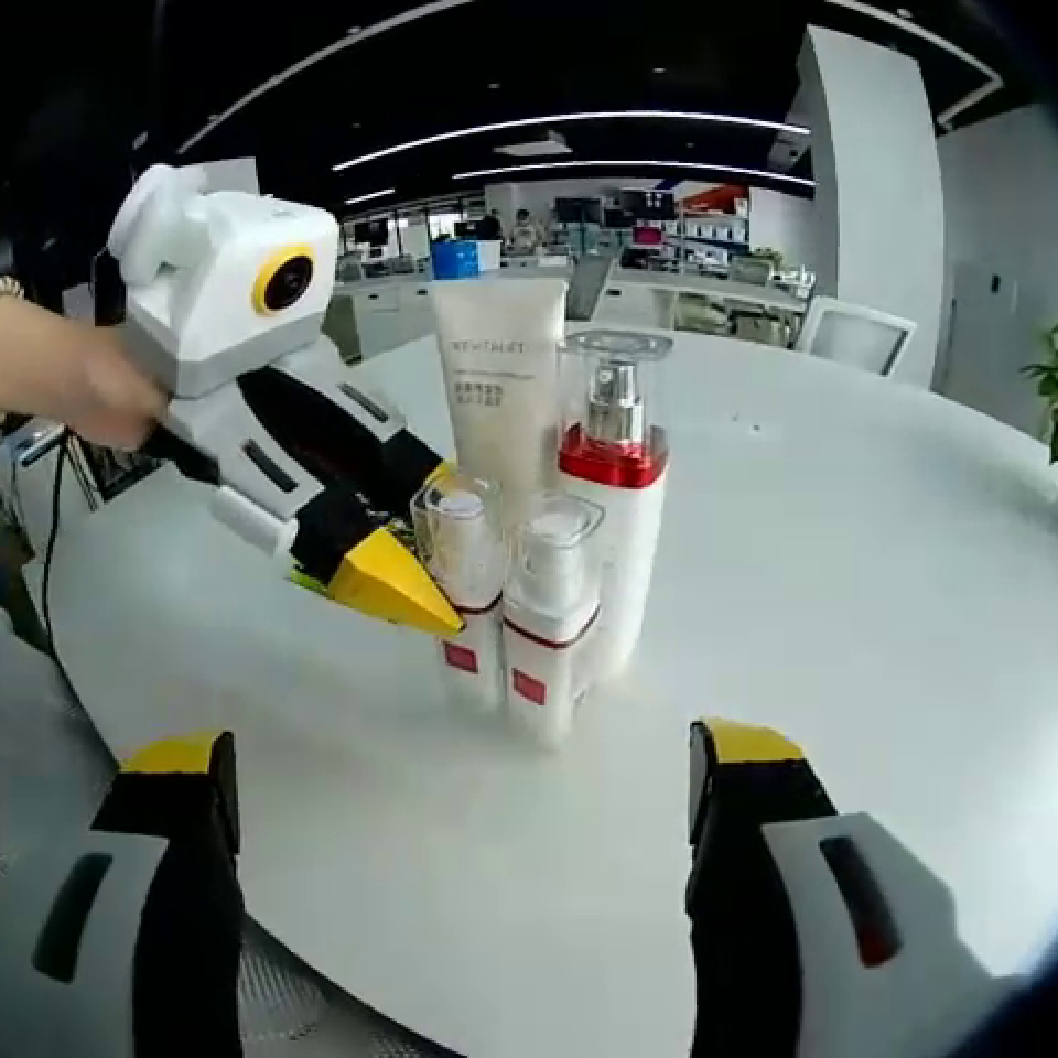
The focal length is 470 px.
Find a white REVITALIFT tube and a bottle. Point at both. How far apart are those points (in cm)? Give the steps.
White REVITALIFT tube: pixel (499, 325), depth ≈ 16.6 cm
Bottle: pixel (552, 574), depth ≈ 14.0 cm
Difference in the image plane ≈ 9.3 cm
Depth difference = 16.6 - 14.0 = 2.6 cm
Straight-line distance = sqrt(difference in the image plane^2 + depth difference^2) = sqrt(9.3^2 + 2.6^2) = 9.7 cm
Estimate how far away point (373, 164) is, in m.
4.21
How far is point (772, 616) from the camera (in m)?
0.24
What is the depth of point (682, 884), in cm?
12.8
